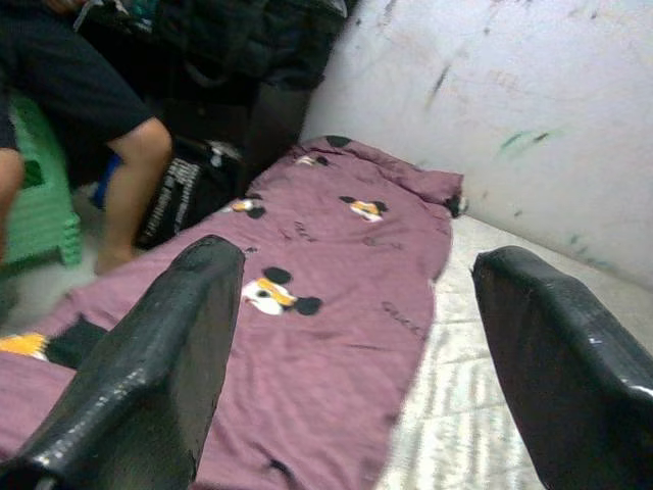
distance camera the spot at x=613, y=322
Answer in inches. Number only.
2.6

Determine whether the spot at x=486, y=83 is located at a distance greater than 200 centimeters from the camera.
no

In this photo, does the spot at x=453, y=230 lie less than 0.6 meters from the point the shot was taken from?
no

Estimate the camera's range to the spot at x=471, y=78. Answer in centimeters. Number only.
121.6

